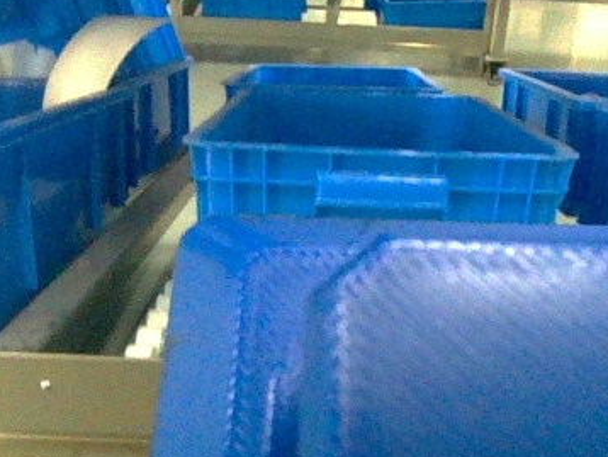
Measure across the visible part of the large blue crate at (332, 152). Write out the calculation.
Real size ~ 30.0 cm
Opposite edges: (190, 149), (574, 158)
Size in the image = sqrt((574 - 190)**2 + (158 - 149)**2) = 384 px
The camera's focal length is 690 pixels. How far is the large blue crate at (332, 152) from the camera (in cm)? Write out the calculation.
Distance = focal length * real size / size in the image = 690 * 30.0 / 384 = 53.9 cm
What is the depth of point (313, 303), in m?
0.066
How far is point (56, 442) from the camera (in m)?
0.535
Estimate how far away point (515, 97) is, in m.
1.236
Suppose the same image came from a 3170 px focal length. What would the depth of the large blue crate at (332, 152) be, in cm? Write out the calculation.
Distance = focal length * real size / size in the image = 3170 * 30.0 / 384 = 247.7 cm
